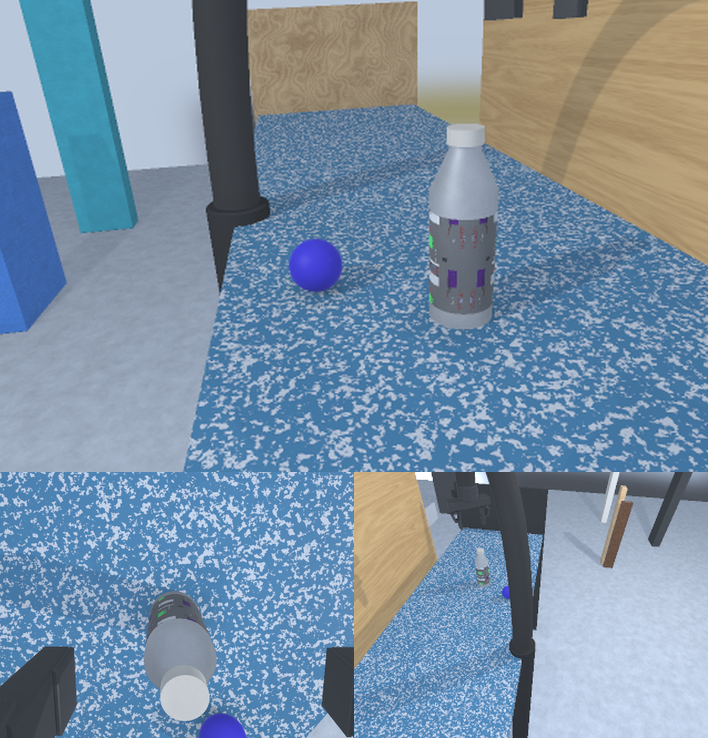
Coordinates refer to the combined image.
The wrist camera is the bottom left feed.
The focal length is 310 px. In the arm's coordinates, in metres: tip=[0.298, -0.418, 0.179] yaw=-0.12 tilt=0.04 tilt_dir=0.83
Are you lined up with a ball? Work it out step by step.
Ball: at (222, 730)
Spot straight below the gripper: (173, 568)
Offset right in the picture ≈ 0.051 m
Offset up in the picture ≈ -0.170 m
Picture right, in the arm's axes = (cos(yaw), sin(yaw)) = (cos(-0.12), sin(-0.12)) = (0.993, -0.120)
Picture up, in the arm's axes = (-sin(yaw), cos(yaw)) = (0.120, 0.993)
Move = offset right × picture right + offset up × picture up = 0.051 × (0.993, -0.120) + (-0.170) × (0.120, 0.993) = (0.030, -0.175) m
New position = tip + move = (0.298, -0.418) + (0.030, -0.175) = (0.328, -0.593) m
Length of the move = √(0.030² + (-0.175)²) = 0.178 m
Lined up (within 0.02 m)? 0.178 ≥ 0.02, so no
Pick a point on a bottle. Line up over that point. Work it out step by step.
Bottle: at (180, 656)
Spot straight below the gripper: (173, 568)
Offset right in the picture ≈ 0.000 m
Offset up in the picture ≈ -0.038 m
Picture right, in the arm's axes = (cos(yaw), sin(yaw)) = (cos(-0.12), sin(-0.12)) = (0.993, -0.120)
Picture up, in the arm's axes = (-sin(yaw), cos(yaw)) = (0.120, 0.993)
Move = offset right × picture right + offset up × picture up = 0.000 × (0.993, -0.120) + (-0.038) × (0.120, 0.993) = (-0.005, -0.038) m
New position = tip + move = (0.298, -0.418) + (-0.005, -0.038) = (0.293, -0.456) m
Length of the move = √((-0.005)² + (-0.038)²) = 0.038 m
Already lined up (within 0.02 m)? 0.038 ≥ 0.02, so no
